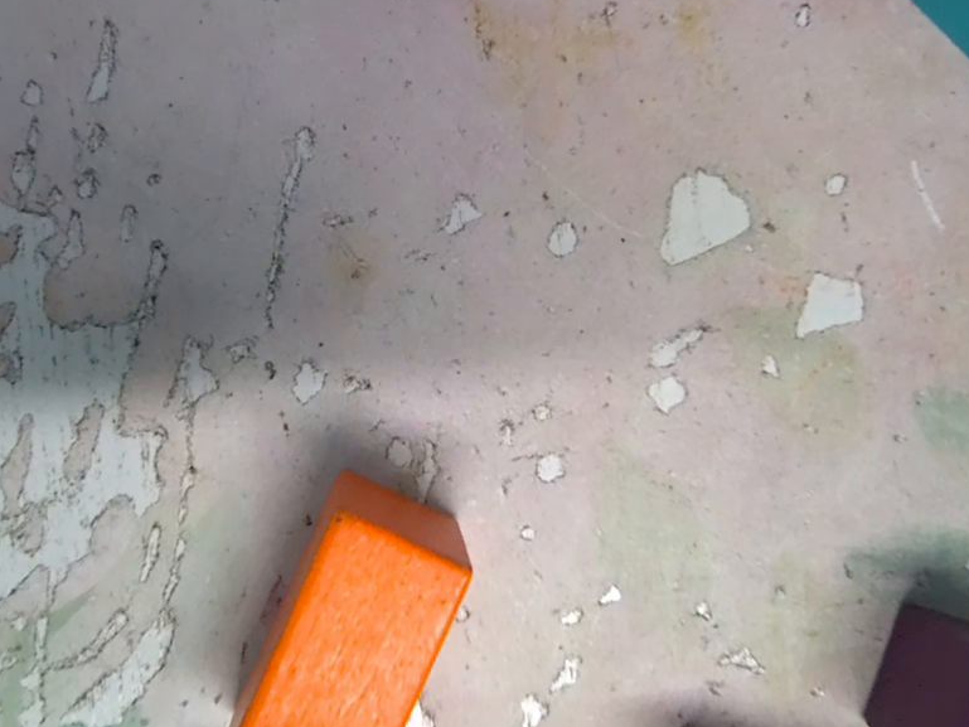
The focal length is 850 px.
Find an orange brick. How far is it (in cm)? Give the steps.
Location: (345, 662)
Edge pixels: (270, 630), (421, 698)
Apparent size = √((421 - 270)² + (698 - 630)²) = 166 px
True size ≈ 3.1 cm
Distance = focal length × true size / apparent size = 850 × 3.1 / 166 = 15.9 cm
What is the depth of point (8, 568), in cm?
18.3
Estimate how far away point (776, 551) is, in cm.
19.2
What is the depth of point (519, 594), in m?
0.19
